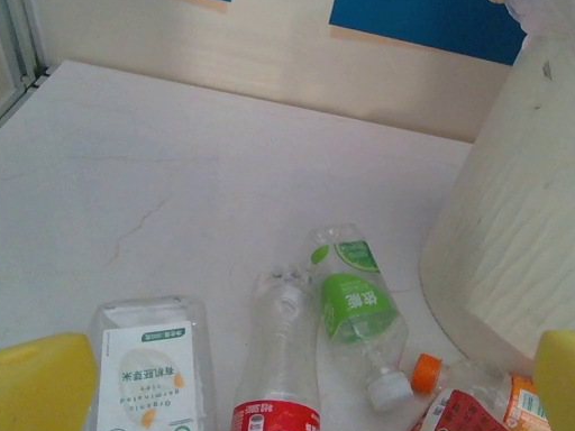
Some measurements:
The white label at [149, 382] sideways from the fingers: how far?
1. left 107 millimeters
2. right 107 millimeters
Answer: 1.
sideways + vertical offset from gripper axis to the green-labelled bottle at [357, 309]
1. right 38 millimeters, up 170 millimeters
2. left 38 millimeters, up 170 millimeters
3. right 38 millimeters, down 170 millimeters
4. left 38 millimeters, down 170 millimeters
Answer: 3.
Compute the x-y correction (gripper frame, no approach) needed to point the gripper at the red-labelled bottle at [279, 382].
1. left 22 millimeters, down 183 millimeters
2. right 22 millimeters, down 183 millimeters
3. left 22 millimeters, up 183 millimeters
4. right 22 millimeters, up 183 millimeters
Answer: 1.
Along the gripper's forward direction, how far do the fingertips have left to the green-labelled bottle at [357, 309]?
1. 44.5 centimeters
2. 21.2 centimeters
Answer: 2.
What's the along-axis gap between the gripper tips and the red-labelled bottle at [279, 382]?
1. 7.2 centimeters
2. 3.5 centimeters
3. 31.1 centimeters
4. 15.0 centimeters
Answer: 4.
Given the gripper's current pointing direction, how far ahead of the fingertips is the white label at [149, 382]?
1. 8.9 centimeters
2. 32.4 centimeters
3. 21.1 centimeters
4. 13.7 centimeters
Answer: 4.
